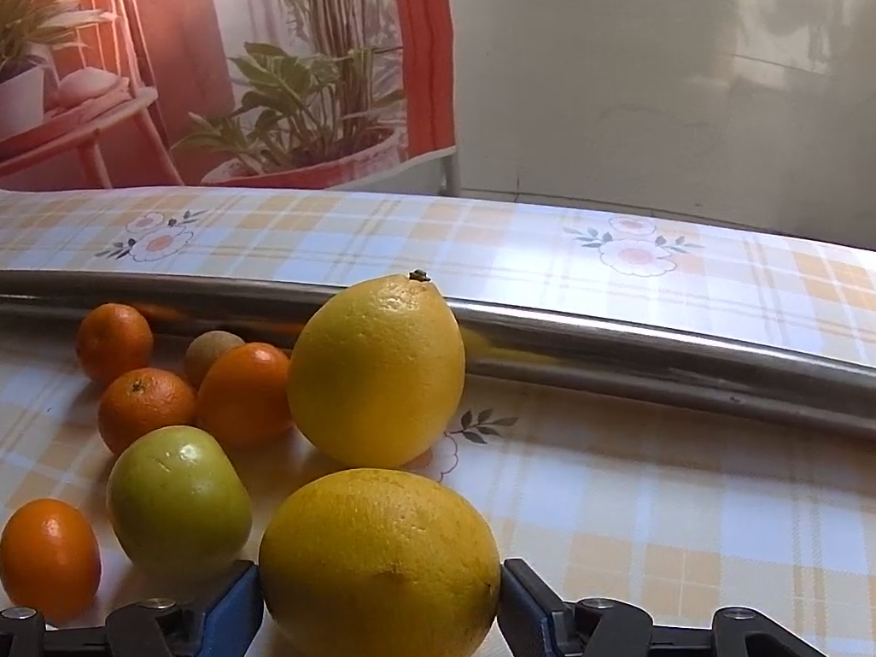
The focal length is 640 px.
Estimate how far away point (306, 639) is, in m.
0.127
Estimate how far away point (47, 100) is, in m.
0.708
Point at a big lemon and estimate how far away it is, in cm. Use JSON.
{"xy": [377, 568], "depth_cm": 12.0}
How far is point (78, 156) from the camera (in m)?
0.784
